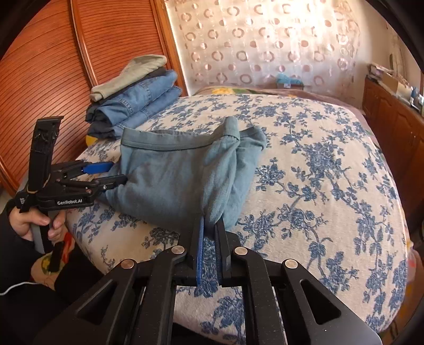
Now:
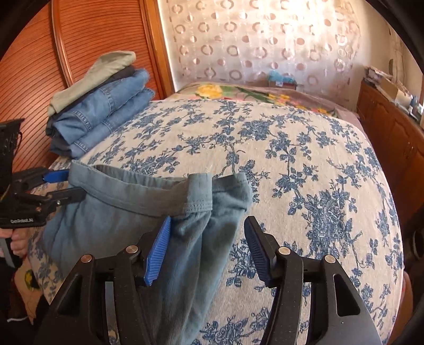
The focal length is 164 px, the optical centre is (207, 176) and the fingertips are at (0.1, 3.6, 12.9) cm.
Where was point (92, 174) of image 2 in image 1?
[144, 134]
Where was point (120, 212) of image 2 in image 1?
[173, 153]
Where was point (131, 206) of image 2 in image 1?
[183, 146]
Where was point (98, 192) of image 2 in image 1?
[151, 145]
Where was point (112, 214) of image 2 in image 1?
[166, 155]
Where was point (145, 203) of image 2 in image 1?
[194, 143]
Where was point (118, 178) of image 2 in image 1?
[169, 134]
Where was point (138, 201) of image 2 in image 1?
[188, 142]
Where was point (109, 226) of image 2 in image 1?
[164, 163]
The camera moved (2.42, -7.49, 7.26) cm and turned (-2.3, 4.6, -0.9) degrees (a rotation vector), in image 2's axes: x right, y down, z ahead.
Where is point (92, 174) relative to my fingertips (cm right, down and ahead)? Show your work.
Same point in image 1: (144, 134)
Lens distortion: noticeable, but triangulation still works here
Without the rotation = (144, 134) rotated by (2.3, -4.6, 0.9) degrees = (128, 124)
Shift in y = 124 − 174 = -50 px
Pixels from centre = 124 − 176 = -52 px
Depth = (focal length × move down − pixels from centre × move ahead) ÷ shift = (164 × (-7.49) − (-52) × 7.26) ÷ (-50) = (-1228.36 − (-377.52)) ÷ (-50) = -850.84 ÷ (-50) = 17.0 cm
Right of the camera ≈ -14.5 cm
Down from the camera ≈ -0.2 cm
From the fingertips = (right, down, depth) − fingertips = (-14.5, -0.2, 17.0) − (0.1, 3.6, 12.9) = (-14.6, -3.8, 4.1) cm
Between the fingers? no
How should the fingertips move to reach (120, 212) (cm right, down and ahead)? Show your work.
Same point in image 1: (173, 153)
Lens distortion: noticeable, but triangulation still works here
Without the rotation = (173, 153) rotated by (2.3, -4.6, 0.9) degrees = (159, 145)
Shift in y = 145 − 212 = -67 px
Pixels from centre = 145 − 176 = -31 px
Depth = (focal length × move down − pixels from centre × move ahead) ÷ shift = (164 × (-7.49) − (-31) × 7.26) ÷ (-67) = (-1228.36 − (-225.06)) ÷ (-67) = -1003.3 ÷ (-67) = 15.0 cm
Right of the camera ≈ -9.1 cm
Down from the camera ≈ 3.7 cm
From the fingertips = (right, down, depth) − fingertips = (-9.1, 3.7, 15.0) − (0.1, 3.6, 12.9) = (-9.2, 0.1, 2.1) cm
Between the fingers? no
